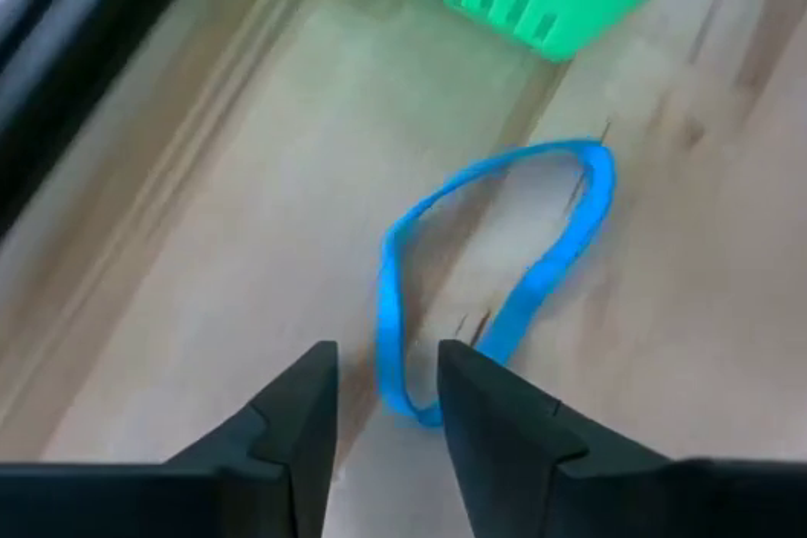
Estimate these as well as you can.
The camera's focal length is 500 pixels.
Q1. to point at the green basket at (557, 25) how must the gripper move in left right and up down
A1. 1.3 inches to the right, 2.8 inches up.

Q2. Question for the scene: gripper goes 0.3 inches ahead in its facing direction — is the green basket still beyond it?
A2. Yes.

